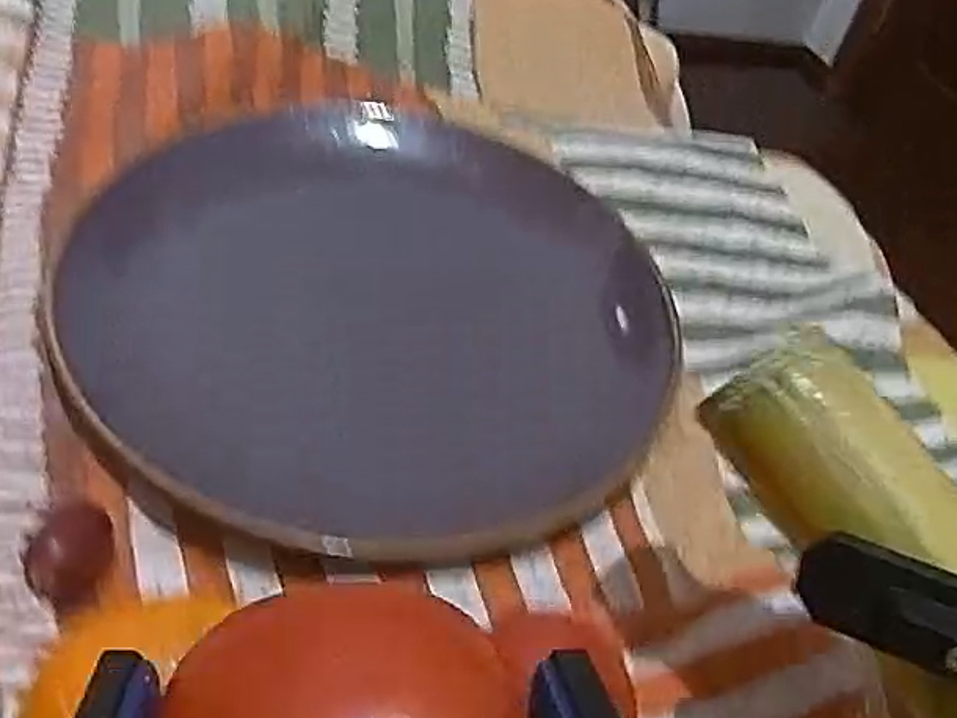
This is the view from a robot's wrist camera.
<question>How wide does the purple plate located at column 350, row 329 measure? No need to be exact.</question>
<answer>Approximately 19 cm</answer>
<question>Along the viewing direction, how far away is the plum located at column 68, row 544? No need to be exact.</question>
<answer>Approximately 22 cm</answer>
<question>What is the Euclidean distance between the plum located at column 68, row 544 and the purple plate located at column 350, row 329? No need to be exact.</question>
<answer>Approximately 11 cm</answer>
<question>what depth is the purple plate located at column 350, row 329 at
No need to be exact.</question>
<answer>Approximately 30 cm</answer>
